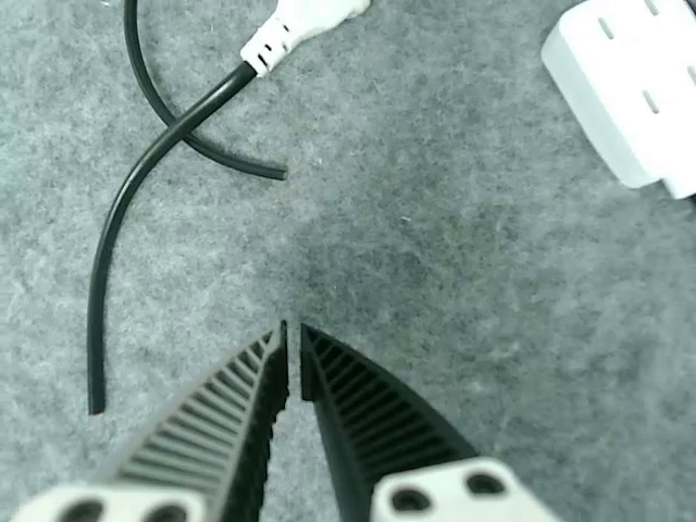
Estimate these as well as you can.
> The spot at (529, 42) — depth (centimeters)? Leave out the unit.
12
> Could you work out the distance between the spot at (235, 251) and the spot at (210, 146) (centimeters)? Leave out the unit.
3
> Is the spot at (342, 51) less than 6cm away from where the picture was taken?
no
